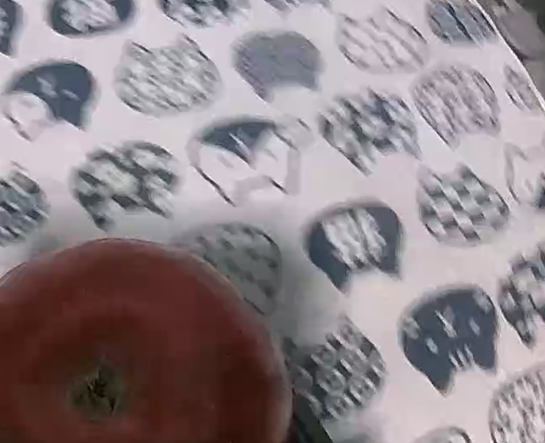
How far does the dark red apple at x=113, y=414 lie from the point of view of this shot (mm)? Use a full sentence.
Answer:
From the lens, the dark red apple at x=113, y=414 is about 75 millimetres away.
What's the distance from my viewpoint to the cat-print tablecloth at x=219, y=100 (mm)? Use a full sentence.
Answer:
Seen from the camera, the cat-print tablecloth at x=219, y=100 lies at a depth of 217 millimetres.
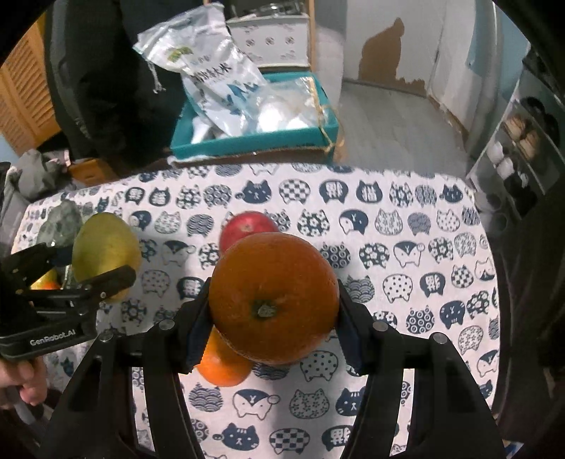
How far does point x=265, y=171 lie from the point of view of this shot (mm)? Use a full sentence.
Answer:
From the lens, point x=265, y=171 is about 295 millimetres away.
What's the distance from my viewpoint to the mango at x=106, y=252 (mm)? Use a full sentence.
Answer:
Seen from the camera, the mango at x=106, y=252 lies at a depth of 133 millimetres.
